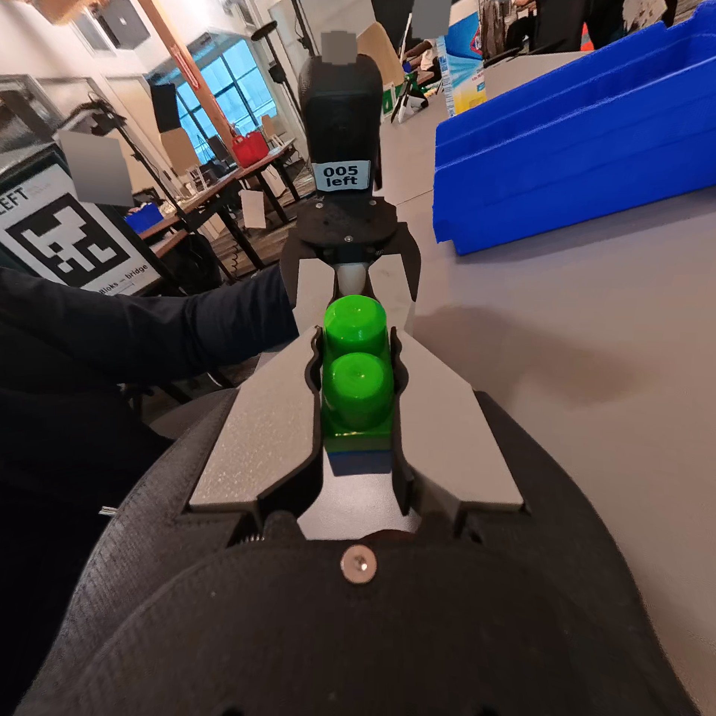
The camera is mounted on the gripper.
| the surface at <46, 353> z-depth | 32.4 cm |
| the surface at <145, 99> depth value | 450.3 cm |
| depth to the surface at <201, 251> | 193.1 cm |
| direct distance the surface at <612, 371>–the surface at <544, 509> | 18.2 cm |
